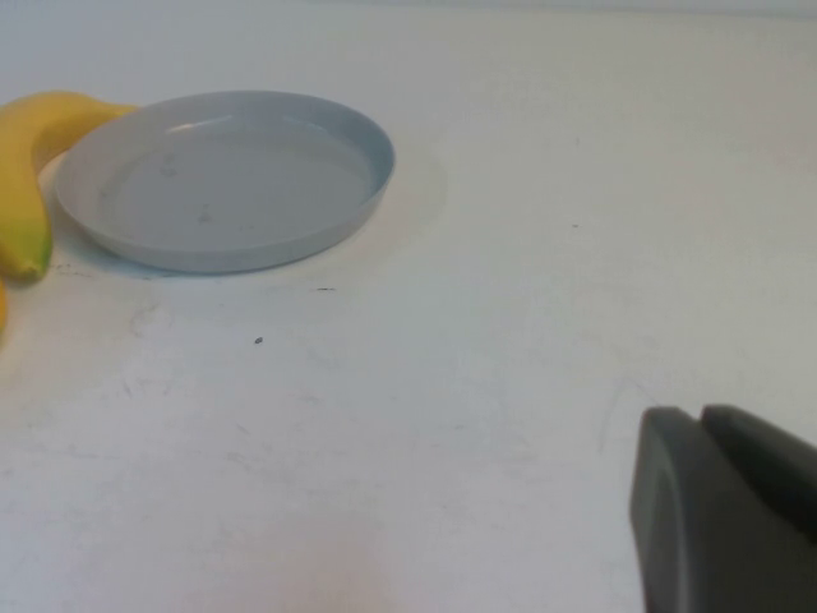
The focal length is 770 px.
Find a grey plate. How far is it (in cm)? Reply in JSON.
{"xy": [227, 181], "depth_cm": 45.0}
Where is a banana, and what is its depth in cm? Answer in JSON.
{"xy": [41, 124], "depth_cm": 43.8}
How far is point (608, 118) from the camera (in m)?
0.544
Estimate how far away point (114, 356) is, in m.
0.337
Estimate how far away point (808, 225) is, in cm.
43.6
